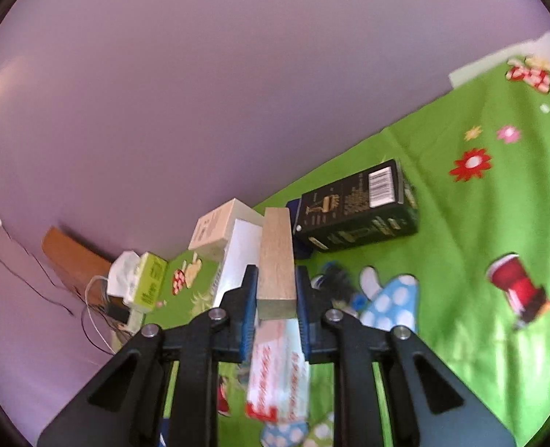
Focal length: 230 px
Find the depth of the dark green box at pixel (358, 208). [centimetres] 13.8 centimetres
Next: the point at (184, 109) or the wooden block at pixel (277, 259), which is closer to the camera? The wooden block at pixel (277, 259)
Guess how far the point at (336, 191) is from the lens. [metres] 0.161 metres
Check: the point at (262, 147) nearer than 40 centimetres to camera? Yep
